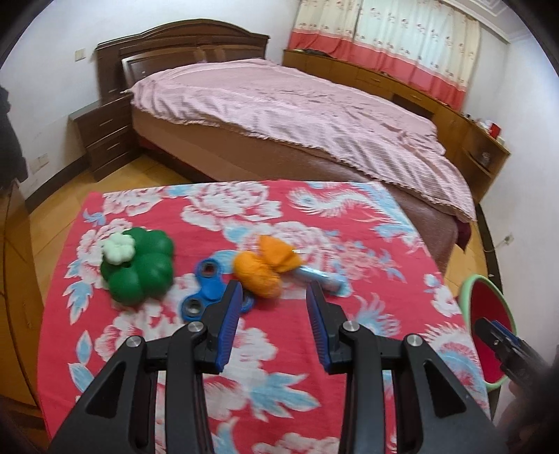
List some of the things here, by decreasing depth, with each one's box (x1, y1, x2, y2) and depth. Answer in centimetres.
wooden cabinet: [87, 125, 137, 169], 108.3 cm
blue fidget spinner: [181, 258, 254, 323], 21.6 cm
light blue tube: [292, 265, 345, 294], 21.3 cm
orange toy: [233, 235, 303, 298], 20.2 cm
green plastic toy: [100, 227, 174, 307], 18.2 cm

